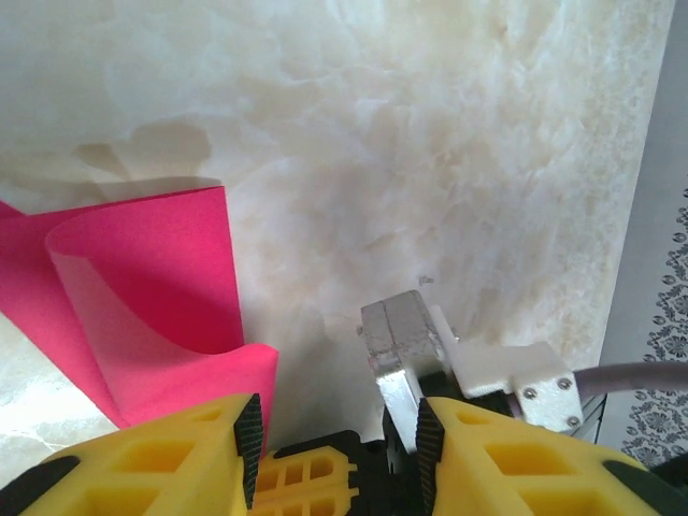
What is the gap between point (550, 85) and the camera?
12.06 inches

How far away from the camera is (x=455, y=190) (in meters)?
0.25

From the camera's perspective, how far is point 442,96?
0.728ft

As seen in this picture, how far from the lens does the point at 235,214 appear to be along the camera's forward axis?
0.506 ft

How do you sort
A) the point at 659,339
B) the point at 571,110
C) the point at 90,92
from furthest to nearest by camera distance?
the point at 659,339 → the point at 571,110 → the point at 90,92

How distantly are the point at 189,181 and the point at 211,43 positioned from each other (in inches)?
1.76

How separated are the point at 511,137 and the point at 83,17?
0.826 ft

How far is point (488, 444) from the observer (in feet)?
0.23

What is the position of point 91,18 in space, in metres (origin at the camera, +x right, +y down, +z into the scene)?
(-0.066, -0.065, 0.112)

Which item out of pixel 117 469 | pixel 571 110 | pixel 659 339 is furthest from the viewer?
pixel 659 339

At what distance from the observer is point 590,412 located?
0.61 m

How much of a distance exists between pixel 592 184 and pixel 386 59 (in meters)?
0.32

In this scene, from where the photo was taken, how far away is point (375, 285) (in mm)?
217

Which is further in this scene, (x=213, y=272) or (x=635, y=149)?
(x=635, y=149)

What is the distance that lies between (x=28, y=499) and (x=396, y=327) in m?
0.10

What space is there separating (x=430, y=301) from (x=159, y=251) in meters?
0.17

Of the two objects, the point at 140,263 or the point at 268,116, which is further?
the point at 268,116

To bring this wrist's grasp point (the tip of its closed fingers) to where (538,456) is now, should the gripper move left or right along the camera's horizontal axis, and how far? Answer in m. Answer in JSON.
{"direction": "right", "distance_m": 0.033}

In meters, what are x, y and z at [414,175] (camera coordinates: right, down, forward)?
(0.040, -0.045, 0.220)

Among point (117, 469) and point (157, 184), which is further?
point (157, 184)

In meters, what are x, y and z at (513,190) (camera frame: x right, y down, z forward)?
(0.125, -0.050, 0.299)

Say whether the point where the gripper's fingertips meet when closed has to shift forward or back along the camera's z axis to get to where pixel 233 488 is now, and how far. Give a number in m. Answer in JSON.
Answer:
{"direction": "back", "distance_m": 0.017}

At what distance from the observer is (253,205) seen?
6.24 inches

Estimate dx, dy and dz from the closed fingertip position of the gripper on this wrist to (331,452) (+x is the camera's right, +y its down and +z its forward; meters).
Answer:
(-0.003, 0.044, 0.080)

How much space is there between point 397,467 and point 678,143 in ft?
2.00

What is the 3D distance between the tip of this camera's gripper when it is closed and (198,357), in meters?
0.08

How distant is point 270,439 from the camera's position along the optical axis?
0.19m
